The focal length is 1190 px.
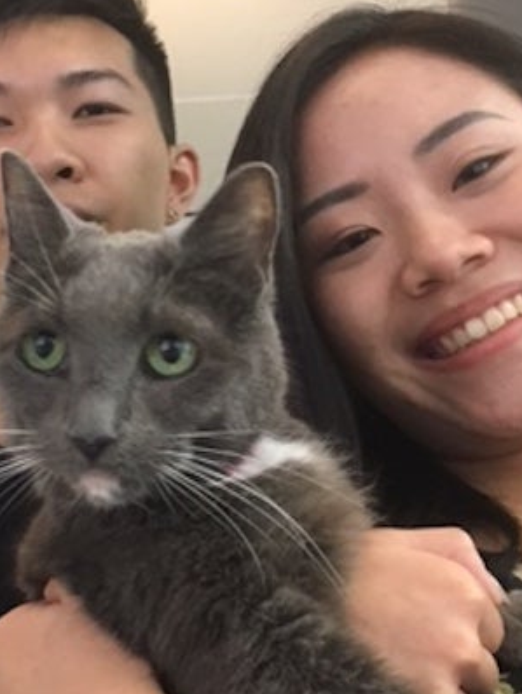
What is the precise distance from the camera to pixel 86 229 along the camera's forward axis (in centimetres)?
106

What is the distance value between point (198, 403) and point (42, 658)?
22 centimetres

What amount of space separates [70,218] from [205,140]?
2920 millimetres

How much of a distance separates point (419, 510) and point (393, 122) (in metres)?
0.37

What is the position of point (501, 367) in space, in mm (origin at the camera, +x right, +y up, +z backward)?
(211, -17, -1054)

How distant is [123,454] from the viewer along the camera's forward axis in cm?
87

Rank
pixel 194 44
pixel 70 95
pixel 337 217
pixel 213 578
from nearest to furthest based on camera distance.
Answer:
1. pixel 213 578
2. pixel 337 217
3. pixel 70 95
4. pixel 194 44

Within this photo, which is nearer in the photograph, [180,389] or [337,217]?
[180,389]

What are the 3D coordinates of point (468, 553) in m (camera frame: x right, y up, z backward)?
(0.16, -0.16, -0.93)

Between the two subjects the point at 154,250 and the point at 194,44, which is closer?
the point at 154,250

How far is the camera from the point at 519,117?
1131 mm

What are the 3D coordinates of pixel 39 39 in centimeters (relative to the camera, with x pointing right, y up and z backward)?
(-27, 38, -143)

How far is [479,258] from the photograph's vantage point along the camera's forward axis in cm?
106

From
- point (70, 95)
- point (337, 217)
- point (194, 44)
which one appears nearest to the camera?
point (337, 217)

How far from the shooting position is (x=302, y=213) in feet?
3.71

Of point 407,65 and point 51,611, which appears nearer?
point 51,611

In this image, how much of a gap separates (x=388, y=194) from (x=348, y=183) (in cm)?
4

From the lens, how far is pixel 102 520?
0.93 meters

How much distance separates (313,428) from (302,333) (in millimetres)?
90

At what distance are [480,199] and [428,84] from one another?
136mm

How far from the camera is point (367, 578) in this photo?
904 millimetres

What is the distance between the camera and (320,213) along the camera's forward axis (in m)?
1.12

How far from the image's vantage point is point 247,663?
0.81m
